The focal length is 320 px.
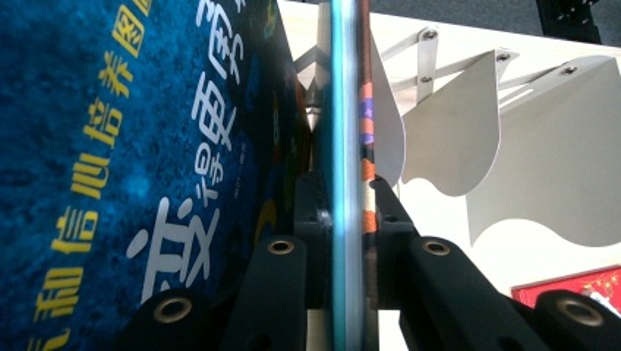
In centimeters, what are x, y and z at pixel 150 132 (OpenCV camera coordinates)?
(-5.0, -1.4, 9.9)

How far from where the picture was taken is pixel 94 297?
82 millimetres

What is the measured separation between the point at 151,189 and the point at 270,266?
5.6cm

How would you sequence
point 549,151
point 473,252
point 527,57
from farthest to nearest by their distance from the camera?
point 527,57, point 473,252, point 549,151

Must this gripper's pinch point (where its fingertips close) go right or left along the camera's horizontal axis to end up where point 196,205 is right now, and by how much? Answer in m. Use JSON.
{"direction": "left", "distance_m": 0.055}

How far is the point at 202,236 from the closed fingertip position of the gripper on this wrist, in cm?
6.1

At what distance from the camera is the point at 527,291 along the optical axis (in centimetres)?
35.2

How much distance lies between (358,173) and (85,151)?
68mm

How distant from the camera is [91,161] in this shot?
0.08m

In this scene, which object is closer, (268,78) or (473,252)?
(268,78)

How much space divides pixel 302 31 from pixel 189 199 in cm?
30.3

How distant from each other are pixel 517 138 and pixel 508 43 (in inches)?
8.10

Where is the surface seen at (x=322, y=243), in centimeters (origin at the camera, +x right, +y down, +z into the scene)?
(0.3, 1.7, 7.9)

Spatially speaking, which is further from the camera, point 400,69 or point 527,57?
point 527,57

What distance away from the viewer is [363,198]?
0.255ft

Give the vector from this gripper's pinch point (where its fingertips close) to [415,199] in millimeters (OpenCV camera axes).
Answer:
(107, 19, 241)

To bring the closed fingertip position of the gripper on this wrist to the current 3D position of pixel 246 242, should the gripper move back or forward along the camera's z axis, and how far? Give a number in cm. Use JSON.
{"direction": "forward", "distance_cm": 6.4}

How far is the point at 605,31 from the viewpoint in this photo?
1.52 m

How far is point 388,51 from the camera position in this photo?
15.37 inches

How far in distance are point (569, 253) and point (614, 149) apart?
0.22m

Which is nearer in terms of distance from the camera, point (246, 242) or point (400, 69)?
point (246, 242)

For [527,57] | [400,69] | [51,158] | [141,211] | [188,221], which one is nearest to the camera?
[51,158]

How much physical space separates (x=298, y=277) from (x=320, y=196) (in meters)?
0.03

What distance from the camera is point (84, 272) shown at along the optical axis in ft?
0.26

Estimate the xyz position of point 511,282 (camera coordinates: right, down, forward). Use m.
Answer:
(0.231, 0.123, 0.362)

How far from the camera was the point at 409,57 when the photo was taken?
39.7 cm

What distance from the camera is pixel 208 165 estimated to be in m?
0.13
